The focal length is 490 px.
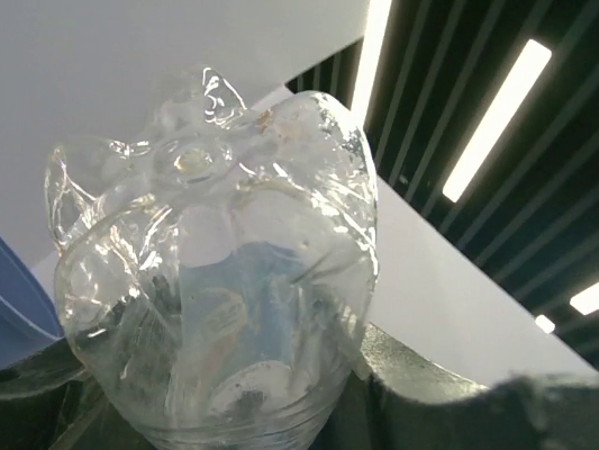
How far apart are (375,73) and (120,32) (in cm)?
268.0

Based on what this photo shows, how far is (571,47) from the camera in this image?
2316 millimetres

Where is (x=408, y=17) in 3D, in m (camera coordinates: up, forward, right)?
(1.187, 2.844, 0.619)

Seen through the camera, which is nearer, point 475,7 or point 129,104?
point 129,104

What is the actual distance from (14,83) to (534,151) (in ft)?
8.824

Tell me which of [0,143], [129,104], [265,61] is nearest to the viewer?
[0,143]

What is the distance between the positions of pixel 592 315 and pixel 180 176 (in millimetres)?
3475

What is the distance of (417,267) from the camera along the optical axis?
103.1 cm

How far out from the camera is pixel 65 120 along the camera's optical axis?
31.07 inches

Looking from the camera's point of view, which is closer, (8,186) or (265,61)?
(8,186)

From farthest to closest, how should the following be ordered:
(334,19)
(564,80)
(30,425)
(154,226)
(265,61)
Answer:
(564,80) > (334,19) > (265,61) > (154,226) > (30,425)

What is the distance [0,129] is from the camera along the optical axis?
0.709m

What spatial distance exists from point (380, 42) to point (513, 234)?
147.9 centimetres

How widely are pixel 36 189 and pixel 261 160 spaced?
0.887 meters

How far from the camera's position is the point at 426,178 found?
3489mm

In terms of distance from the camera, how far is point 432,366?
83 mm

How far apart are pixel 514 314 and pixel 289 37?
2.535 ft

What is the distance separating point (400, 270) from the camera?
101.8 cm

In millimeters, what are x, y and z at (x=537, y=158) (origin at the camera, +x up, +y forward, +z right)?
(366, 2767, 1302)

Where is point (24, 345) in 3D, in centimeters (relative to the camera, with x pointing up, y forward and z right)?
(-11.4, 43.6, -26.0)

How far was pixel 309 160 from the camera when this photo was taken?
84 millimetres

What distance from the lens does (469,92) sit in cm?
286.1

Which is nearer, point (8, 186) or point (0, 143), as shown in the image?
point (0, 143)
